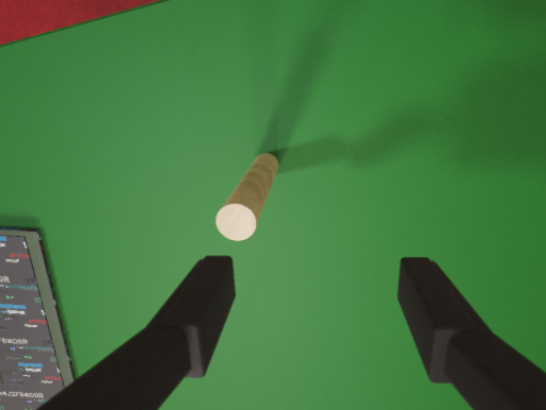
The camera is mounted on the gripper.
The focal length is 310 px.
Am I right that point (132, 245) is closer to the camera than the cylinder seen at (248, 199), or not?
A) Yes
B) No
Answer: B)
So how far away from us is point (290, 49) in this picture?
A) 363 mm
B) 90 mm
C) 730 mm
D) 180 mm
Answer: D)
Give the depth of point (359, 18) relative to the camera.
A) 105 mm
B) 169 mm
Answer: B)
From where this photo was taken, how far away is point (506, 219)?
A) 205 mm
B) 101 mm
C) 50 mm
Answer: A)
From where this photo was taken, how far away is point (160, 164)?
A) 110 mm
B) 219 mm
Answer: B)
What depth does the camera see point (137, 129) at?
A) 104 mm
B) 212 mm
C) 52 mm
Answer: B)
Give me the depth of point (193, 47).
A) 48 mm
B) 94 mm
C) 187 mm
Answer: C)
